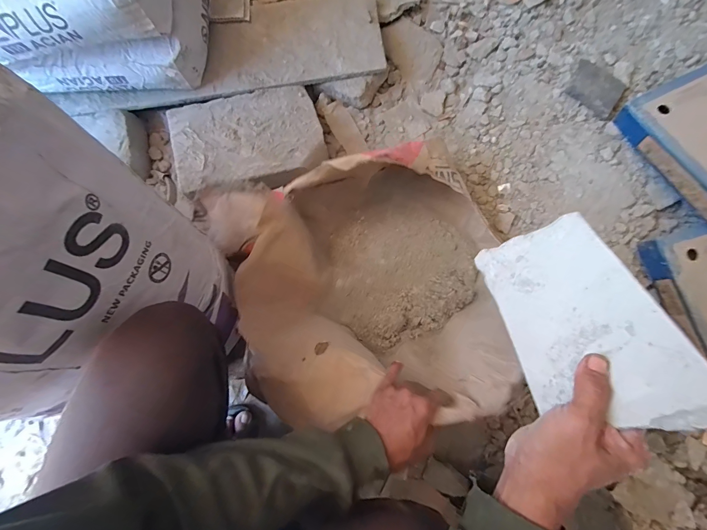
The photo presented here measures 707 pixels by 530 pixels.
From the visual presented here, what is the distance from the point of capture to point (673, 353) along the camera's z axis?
24.2cm

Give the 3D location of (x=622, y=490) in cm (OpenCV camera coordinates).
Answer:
(50.7, 42.5, 61.5)

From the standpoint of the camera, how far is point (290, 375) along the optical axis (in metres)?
0.481

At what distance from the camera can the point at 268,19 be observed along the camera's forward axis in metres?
0.718

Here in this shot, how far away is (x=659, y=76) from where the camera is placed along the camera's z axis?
2.467ft

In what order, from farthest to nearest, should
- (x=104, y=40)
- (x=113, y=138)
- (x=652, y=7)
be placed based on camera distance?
(x=652, y=7) > (x=113, y=138) > (x=104, y=40)

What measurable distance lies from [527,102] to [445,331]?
1.898 ft

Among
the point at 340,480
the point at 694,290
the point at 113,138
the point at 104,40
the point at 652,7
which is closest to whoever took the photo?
the point at 340,480

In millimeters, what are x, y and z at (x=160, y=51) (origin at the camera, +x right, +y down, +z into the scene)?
(-357, -396, 606)

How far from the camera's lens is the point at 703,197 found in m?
0.609

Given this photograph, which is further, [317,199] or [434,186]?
[434,186]

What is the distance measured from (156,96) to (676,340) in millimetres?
925

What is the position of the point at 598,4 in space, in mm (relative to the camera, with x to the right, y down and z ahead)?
(599, -635, 798)

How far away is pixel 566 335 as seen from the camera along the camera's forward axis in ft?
1.013

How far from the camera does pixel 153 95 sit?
0.712 meters

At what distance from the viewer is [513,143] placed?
761 mm

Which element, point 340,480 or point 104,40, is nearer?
point 340,480

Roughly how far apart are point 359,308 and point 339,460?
0.338m

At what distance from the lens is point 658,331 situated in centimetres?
25.6

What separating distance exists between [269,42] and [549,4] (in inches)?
26.12

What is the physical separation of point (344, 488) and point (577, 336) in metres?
0.258

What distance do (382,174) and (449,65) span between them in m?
0.333

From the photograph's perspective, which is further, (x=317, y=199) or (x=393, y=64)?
(x=393, y=64)
